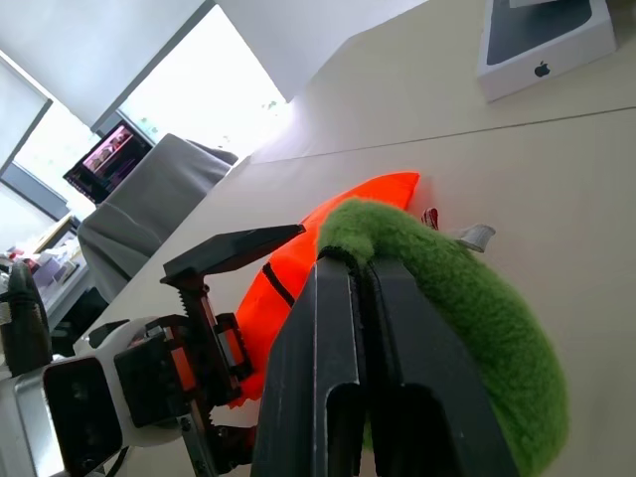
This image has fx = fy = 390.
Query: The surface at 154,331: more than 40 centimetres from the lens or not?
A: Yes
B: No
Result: B: No
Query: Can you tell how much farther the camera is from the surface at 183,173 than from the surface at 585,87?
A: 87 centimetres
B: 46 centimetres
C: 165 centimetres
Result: A: 87 centimetres
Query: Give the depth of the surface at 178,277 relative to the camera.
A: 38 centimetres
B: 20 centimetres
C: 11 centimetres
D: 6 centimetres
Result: B: 20 centimetres
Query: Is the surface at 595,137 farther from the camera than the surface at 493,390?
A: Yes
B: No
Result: A: Yes
